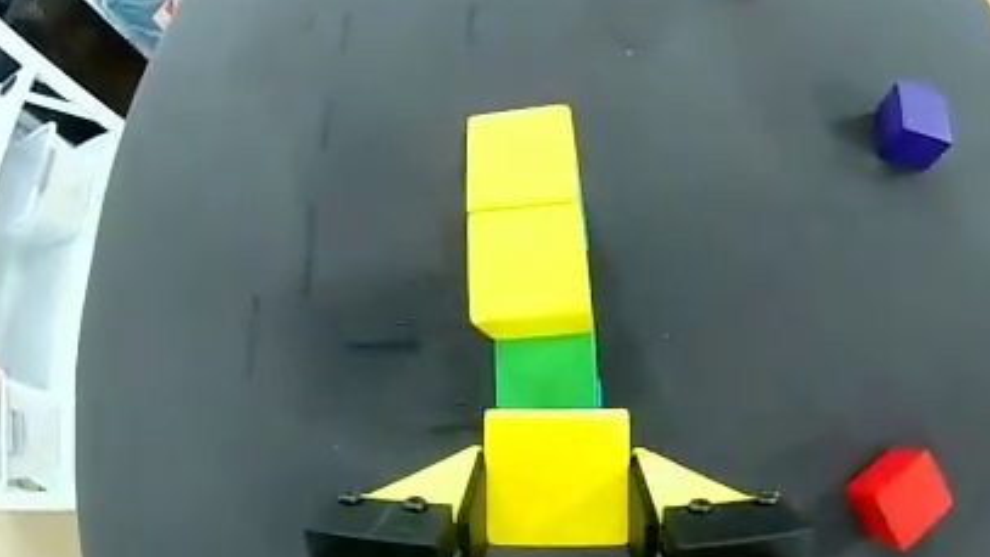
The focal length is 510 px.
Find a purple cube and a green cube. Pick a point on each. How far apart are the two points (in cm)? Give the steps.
Purple cube: pixel (913, 134), depth ≈ 19.5 cm
Green cube: pixel (550, 370), depth ≈ 14.9 cm
Difference across the image ≈ 19.4 cm
Depth difference = 19.5 − 14.9 = 4.6 cm
Total distance = √(difference across the image² + depth difference²) = √(19.4² + 4.6²) = 19.9 cm
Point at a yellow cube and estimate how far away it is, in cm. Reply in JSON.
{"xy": [558, 463], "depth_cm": 11.1}
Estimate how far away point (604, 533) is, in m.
0.106
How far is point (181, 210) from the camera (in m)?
0.259
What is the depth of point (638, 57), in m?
0.252
